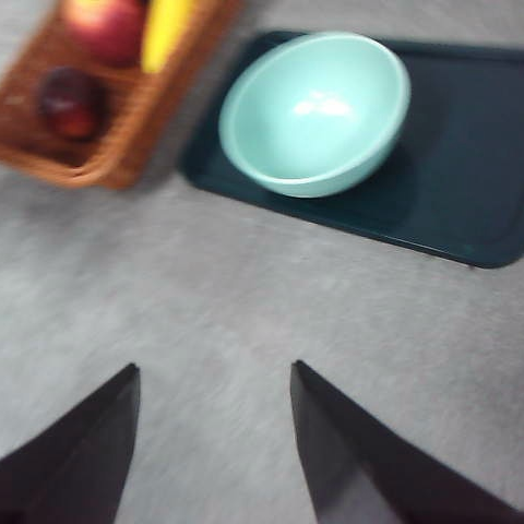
To move the wicker basket at (116, 154) to the centre of the picture, should it be slid right or left?
Right.
To get rid of the apple at (107, 23) with a single half-width crop, which side should I cut away, left or right?
Left.
Would at least one of these be false in the camera view: 'the apple at (107, 23) is left of the gripper', 'the gripper is right of the apple at (107, 23)'?
No.
